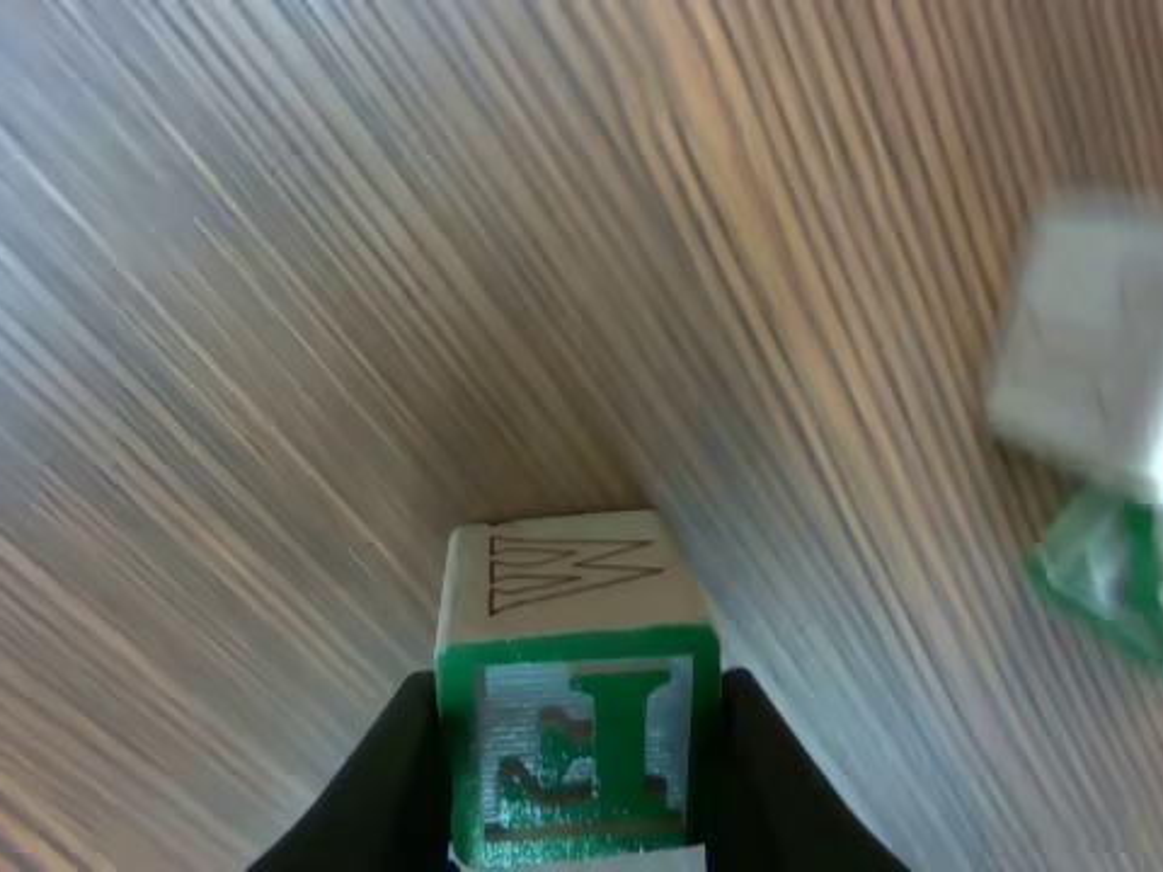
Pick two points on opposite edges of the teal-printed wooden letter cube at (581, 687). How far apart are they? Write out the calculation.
Real size ≈ 2.8 cm
Endpoints: (439, 700), (719, 675)
Apparent size = √((719 − 439)² + (700 − 675)²) = 281 px
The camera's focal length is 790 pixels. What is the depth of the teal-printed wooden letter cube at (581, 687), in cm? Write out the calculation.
Distance = focal length × real size / apparent size = 790 × 2.8 / 281 = 7.9 cm
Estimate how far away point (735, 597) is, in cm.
11.7
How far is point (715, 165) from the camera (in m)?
0.095
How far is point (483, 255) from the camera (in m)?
0.094
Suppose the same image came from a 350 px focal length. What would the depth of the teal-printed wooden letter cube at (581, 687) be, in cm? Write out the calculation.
Distance = focal length × real size / apparent size = 350 × 2.8 / 281 = 3.5 cm
